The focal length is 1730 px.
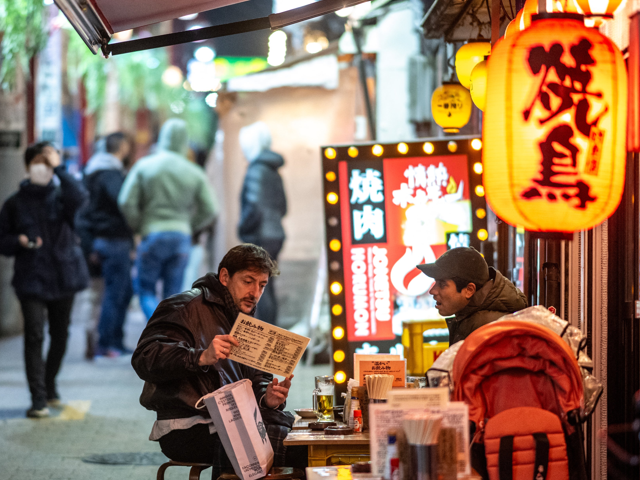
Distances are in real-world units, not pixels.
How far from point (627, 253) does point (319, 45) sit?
55.8 feet

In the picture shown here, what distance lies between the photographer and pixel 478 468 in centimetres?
836

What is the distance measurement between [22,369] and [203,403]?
15422 mm

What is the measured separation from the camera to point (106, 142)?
26422 millimetres

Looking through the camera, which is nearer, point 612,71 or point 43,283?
point 612,71

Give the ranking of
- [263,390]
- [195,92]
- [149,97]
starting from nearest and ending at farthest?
[263,390] → [195,92] → [149,97]

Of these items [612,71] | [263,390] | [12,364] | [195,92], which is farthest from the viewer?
[195,92]

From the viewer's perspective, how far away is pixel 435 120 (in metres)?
17.8

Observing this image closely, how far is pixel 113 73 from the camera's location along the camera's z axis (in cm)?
5097

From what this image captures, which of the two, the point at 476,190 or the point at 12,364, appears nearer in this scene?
the point at 476,190

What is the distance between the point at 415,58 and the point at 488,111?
1720 cm

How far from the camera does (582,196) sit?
839cm

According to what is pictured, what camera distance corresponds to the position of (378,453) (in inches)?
303

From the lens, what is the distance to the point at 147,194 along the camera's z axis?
2594cm

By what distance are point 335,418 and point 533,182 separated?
2.66 metres

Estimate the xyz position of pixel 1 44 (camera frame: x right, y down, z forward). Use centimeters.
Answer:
(-474, -292, 2573)

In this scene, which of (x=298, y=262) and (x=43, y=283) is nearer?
(x=43, y=283)

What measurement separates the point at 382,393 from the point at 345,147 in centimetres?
639

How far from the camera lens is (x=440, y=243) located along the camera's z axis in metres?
15.7

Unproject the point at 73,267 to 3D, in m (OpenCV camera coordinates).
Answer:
(-2.75, 0.31, 19.27)

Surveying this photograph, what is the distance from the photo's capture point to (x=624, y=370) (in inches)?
455

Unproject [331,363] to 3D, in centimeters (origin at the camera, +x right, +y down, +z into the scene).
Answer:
(12, 122, 1713)

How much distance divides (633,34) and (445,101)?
30.7 feet
